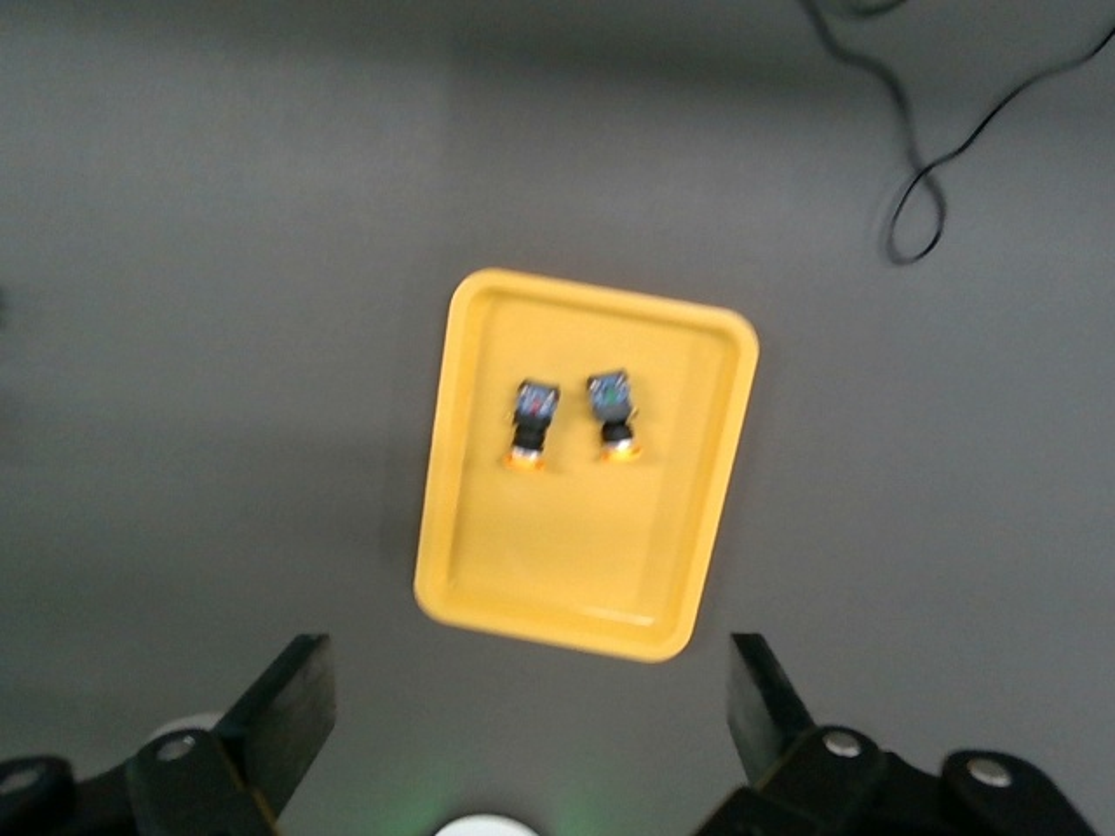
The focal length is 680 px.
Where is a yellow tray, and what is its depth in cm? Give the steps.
Position in the image: (575, 575)
Opposite edges: (547, 643), (611, 290)
Size in the image = √((611 − 547)² + (643 − 290)²) = 359 px
Real size ≈ 33.8 cm
Depth = focal length × real size ÷ size in the image = 680 × 33.8 ÷ 359 = 64.0 cm
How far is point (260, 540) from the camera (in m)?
0.673
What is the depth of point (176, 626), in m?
0.701
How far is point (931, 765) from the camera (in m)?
0.674
